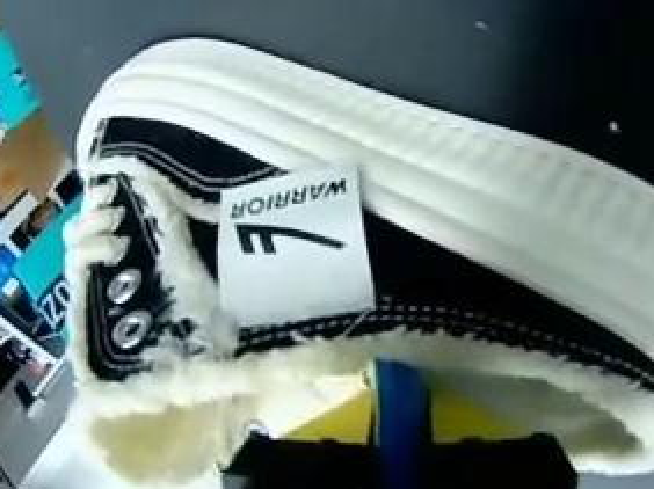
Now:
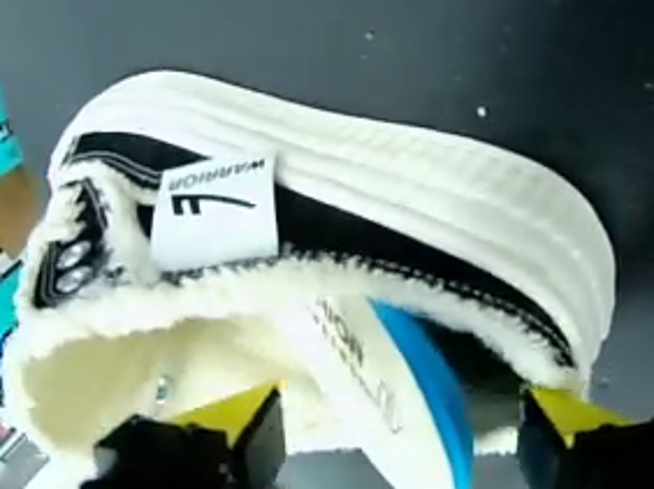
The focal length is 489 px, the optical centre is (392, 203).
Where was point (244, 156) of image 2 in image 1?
[318, 169]
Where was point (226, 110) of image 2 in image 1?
[284, 97]
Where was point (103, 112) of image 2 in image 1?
[133, 90]
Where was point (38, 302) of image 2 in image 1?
[96, 365]
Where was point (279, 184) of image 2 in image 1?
[367, 212]
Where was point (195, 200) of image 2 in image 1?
[268, 234]
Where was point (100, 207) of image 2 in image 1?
[146, 222]
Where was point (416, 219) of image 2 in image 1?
[527, 262]
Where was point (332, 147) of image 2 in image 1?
[421, 160]
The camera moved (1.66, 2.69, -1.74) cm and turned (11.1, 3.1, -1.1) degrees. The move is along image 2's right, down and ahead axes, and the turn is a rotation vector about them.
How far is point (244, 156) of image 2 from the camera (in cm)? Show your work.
Match in image 1: (318, 169)
Lens distortion: small
Corrected for the turn = (318, 169) rotated by (-11.1, -3.1, 1.1) degrees = (290, 263)
Shift in y = 263 - 156 = 107 px
Pixels from centre = 263 - 203 = 60 px
Depth = (focal length × move down - pixels from centre × move ahead) / shift = (489 × 2.69 - 60 × (-1.74)) / 107 = (1315.41 - (-104.4)) / 107 = 1419.81 / 107 = 13.3 cm
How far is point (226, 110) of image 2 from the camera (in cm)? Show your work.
Match in image 1: (284, 97)
Lens distortion: too large to triangulate
Estimated depth ≈ 15.0 cm
